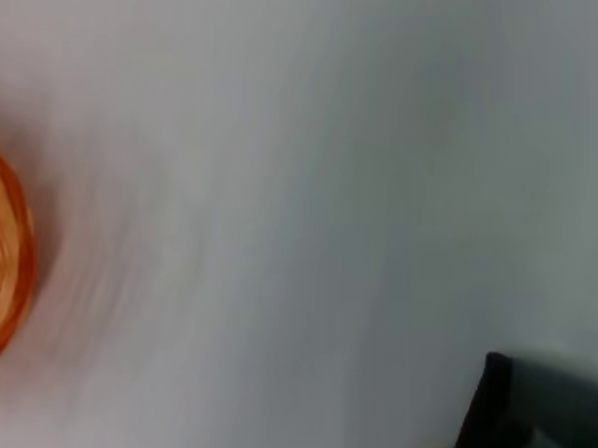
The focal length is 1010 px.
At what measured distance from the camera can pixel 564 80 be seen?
303 mm

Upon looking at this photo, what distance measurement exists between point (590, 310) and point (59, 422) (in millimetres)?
169

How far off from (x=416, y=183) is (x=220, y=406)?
9.3cm

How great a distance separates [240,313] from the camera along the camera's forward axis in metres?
0.319

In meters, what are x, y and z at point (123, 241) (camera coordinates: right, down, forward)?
(-0.056, 0.006, 0.325)

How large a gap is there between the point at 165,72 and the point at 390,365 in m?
0.116

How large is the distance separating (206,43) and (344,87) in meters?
0.047

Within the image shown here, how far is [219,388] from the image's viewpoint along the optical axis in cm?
32.0

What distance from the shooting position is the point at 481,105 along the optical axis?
1.007ft

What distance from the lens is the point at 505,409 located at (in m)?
0.294

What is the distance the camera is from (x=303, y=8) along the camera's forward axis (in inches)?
12.41

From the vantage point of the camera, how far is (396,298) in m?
0.311

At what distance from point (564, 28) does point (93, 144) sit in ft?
0.497

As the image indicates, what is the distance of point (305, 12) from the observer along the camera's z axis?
315mm

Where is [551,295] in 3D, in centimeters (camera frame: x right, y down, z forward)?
(7.6, 2.2, 30.4)

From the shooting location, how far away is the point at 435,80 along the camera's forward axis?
0.309 metres

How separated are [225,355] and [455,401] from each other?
0.072 m

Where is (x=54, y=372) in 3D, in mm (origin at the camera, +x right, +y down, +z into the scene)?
(-78, 47, 329)
